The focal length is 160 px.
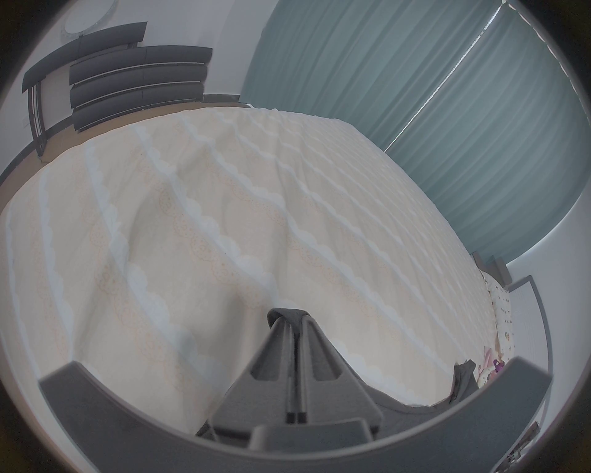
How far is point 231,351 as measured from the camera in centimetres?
9.0

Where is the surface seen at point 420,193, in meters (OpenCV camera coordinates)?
(0.701, -0.238, 0.734)

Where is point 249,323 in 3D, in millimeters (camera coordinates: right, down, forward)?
(-34, 64, 106)

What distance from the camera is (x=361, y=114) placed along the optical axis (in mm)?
1066

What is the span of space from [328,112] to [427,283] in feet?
5.083

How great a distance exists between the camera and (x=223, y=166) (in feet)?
0.624

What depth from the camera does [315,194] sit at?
238mm

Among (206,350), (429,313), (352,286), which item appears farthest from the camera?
(429,313)

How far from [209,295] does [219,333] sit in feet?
0.095

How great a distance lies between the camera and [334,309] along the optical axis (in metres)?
0.146

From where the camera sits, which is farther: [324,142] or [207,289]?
[324,142]

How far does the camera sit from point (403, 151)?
3.372 ft

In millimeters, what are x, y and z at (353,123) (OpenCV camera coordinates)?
(503, -967, 1144)

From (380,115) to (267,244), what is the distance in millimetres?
1466

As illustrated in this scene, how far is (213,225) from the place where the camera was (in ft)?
0.463

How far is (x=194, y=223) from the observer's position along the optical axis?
0.438 feet

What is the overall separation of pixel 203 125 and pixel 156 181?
154 mm

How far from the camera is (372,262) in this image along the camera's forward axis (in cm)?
21.0

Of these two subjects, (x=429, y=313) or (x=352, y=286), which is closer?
(x=352, y=286)

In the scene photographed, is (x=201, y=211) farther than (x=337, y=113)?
No

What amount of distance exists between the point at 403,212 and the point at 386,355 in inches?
14.79

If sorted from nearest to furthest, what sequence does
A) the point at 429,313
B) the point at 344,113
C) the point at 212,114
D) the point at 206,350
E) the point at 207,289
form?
the point at 206,350
the point at 207,289
the point at 429,313
the point at 212,114
the point at 344,113

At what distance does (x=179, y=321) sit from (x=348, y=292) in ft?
0.521
